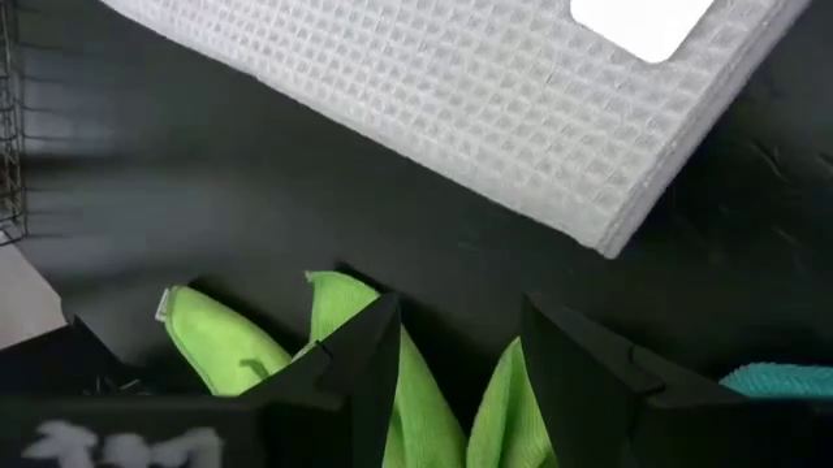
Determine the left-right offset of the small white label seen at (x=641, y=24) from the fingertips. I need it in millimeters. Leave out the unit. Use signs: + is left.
-57
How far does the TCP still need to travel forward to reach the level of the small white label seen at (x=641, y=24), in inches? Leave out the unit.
1.8
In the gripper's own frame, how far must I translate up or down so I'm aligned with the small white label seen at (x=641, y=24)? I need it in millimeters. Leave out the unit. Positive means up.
71
